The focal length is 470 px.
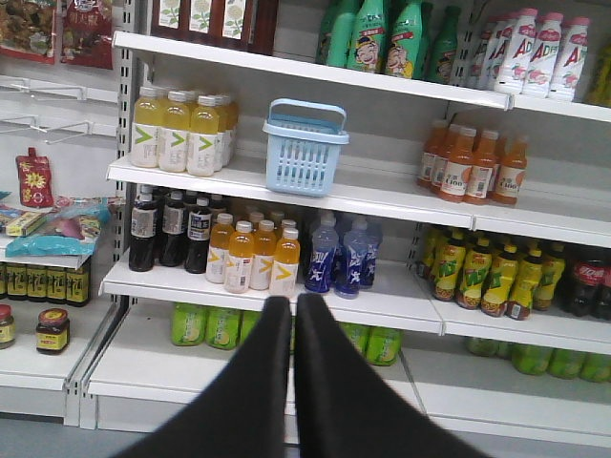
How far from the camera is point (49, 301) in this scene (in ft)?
4.908

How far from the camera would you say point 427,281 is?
57.79 inches

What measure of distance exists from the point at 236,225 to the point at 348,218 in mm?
308

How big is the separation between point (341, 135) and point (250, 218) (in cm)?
34.0

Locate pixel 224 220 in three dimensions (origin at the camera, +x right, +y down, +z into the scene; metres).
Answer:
(-0.175, 0.026, 1.218)

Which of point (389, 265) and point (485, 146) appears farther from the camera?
point (389, 265)

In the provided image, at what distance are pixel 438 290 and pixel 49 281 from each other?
3.873 ft

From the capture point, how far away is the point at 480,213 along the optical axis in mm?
1187

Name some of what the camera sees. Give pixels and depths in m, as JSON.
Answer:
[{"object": "basket", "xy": [304, 147], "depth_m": 1.054}]

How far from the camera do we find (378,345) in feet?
4.645

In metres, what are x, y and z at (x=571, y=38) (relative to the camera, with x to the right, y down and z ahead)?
(0.661, -0.409, 1.117)

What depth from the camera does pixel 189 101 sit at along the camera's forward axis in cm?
113.1

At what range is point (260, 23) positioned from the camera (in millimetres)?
1256

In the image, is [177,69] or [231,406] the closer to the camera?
[231,406]

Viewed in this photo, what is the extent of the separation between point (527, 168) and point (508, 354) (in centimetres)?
61.9

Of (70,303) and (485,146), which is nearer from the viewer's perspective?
(485,146)

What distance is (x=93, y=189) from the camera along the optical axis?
1.461 metres

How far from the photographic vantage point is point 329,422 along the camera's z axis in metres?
0.066
